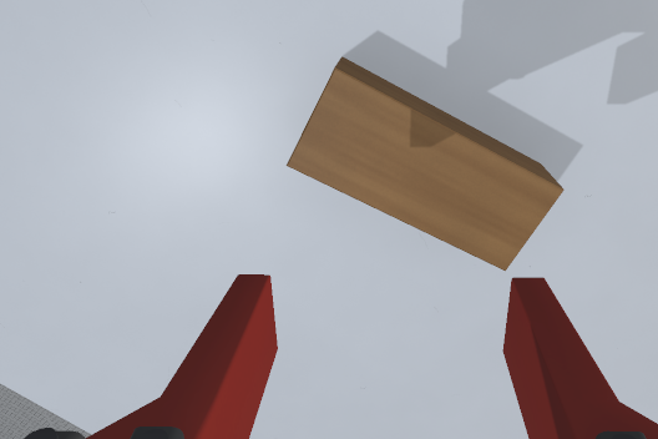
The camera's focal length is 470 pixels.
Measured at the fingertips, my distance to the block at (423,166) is 8 cm.
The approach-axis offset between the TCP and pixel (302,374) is 11 cm.
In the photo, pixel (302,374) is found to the left of the gripper.
